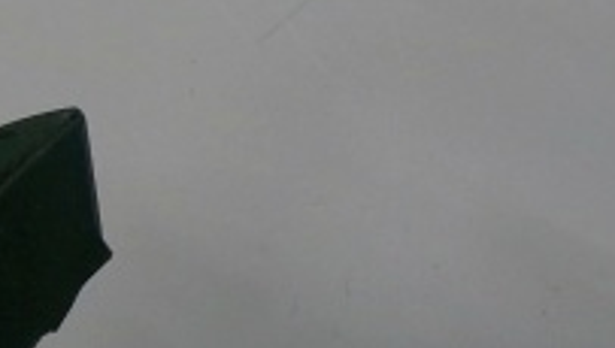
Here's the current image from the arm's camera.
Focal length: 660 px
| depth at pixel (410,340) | 143 millimetres |
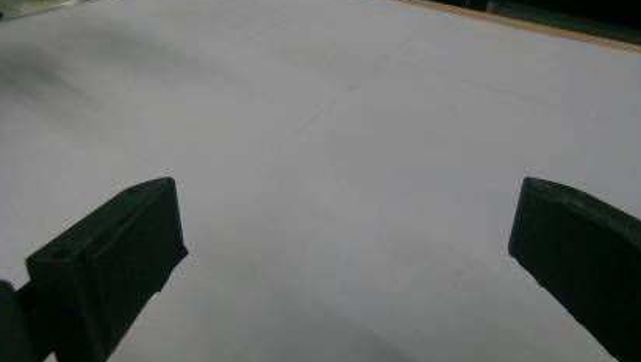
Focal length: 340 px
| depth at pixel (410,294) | 136 millimetres |
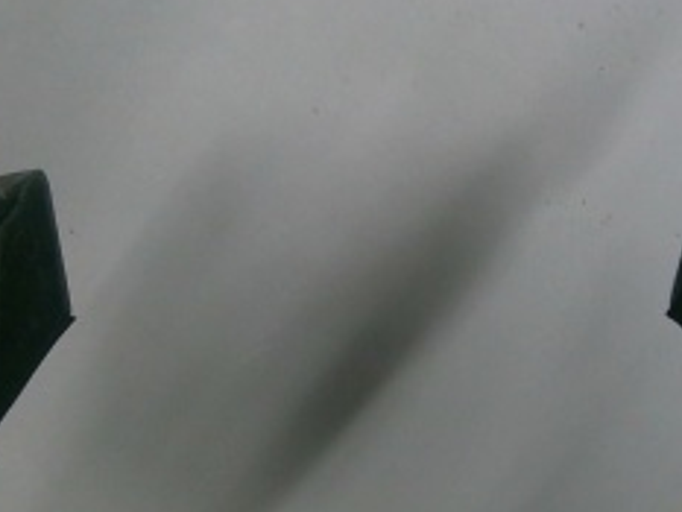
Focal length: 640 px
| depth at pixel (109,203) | 119 millimetres |
